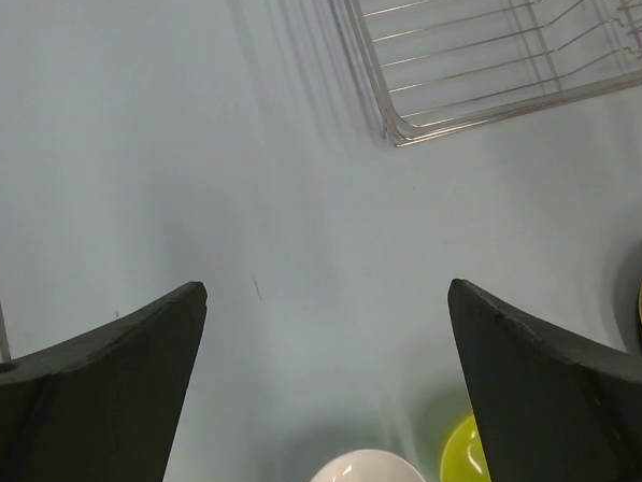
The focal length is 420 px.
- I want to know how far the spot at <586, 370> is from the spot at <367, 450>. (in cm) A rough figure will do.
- Roughly 38 cm.
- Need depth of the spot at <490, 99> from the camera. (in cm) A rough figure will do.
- Close to 45 cm.
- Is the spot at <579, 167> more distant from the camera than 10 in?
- Yes.
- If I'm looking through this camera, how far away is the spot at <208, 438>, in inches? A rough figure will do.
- The camera is 16 in from the spot at <208, 438>.
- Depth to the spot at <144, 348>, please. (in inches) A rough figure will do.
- 4 in.
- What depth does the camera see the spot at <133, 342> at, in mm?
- Approximately 96 mm.
